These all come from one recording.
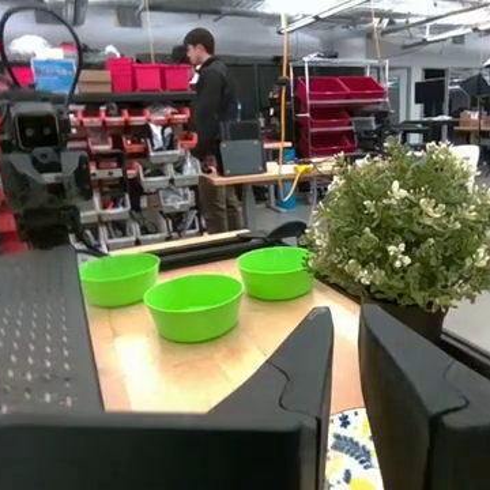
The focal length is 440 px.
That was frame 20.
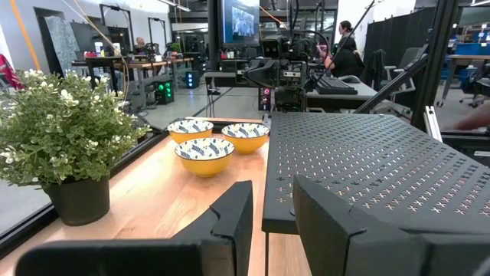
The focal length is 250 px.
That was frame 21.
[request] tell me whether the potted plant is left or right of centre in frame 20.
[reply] right
